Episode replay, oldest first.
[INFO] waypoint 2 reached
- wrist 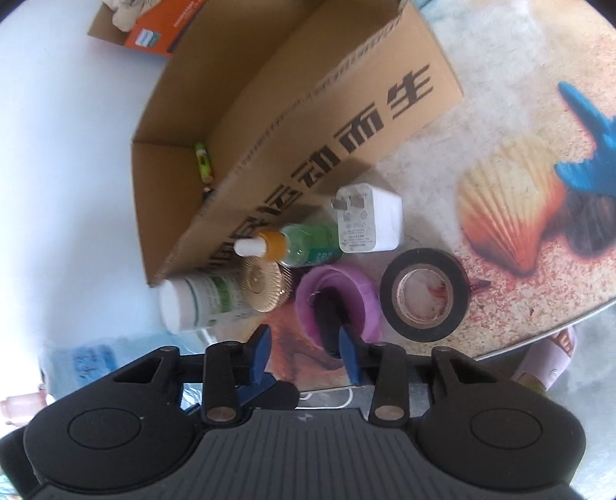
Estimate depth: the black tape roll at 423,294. 19.0 centimetres
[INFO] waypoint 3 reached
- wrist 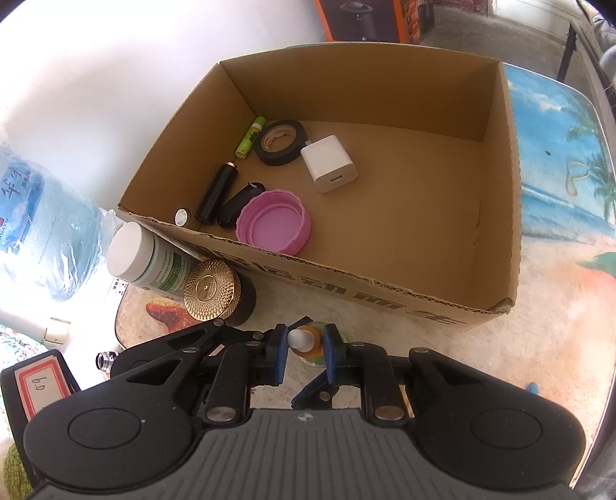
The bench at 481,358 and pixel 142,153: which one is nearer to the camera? the bench at 481,358
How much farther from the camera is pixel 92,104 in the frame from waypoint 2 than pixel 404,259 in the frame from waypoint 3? 50.0 centimetres
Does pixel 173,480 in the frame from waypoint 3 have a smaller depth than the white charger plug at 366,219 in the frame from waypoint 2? yes
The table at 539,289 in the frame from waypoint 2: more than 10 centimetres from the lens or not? yes
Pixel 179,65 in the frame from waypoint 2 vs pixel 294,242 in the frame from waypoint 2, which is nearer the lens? pixel 294,242 in the frame from waypoint 2
